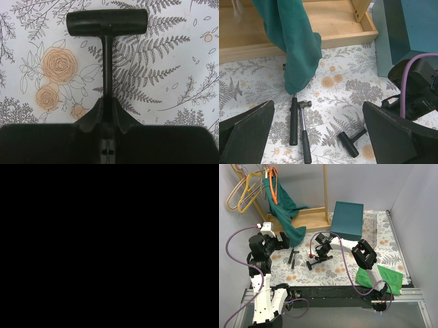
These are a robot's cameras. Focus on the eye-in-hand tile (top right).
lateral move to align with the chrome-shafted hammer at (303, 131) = 41 mm left
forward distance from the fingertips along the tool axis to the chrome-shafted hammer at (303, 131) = 81 mm
